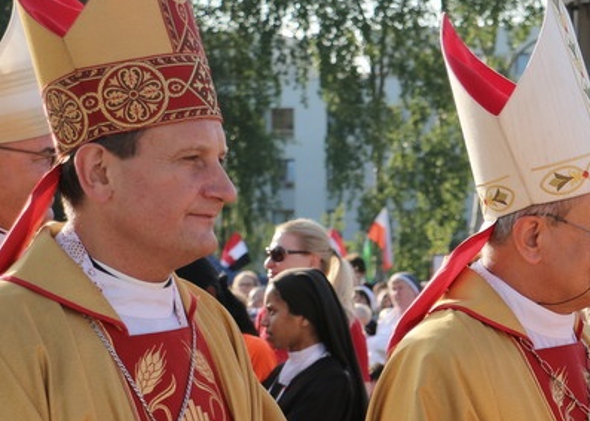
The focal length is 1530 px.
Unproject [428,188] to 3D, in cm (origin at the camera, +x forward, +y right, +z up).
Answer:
(3454, 303, 51)

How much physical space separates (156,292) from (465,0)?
29802 millimetres

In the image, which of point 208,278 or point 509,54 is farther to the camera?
point 509,54

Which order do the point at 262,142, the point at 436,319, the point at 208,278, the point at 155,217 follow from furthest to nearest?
the point at 262,142 > the point at 208,278 > the point at 436,319 > the point at 155,217

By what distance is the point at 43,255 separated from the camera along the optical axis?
139 inches

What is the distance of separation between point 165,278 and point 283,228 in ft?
14.2

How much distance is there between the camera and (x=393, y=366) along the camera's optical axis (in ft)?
14.0

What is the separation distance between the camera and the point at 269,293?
6.73 m

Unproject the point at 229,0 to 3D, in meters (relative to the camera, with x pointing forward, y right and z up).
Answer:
(32.26, -1.37, 4.41)

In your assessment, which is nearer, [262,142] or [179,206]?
[179,206]

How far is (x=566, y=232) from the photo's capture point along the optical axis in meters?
4.47

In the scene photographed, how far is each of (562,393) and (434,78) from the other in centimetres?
2967

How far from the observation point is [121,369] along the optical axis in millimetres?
3505

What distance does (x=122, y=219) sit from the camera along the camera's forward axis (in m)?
3.54

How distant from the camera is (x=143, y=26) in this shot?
3.72 metres

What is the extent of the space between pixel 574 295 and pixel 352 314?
3.60 m

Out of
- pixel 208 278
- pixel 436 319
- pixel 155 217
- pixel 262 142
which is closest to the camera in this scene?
pixel 155 217

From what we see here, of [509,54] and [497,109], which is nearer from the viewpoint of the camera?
[497,109]

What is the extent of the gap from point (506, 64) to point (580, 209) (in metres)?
30.6

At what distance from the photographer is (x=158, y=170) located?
356cm

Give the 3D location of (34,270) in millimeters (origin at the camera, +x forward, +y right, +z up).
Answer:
(3500, -591, -135)

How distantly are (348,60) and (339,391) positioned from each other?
2762cm

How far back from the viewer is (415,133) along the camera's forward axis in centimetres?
3469
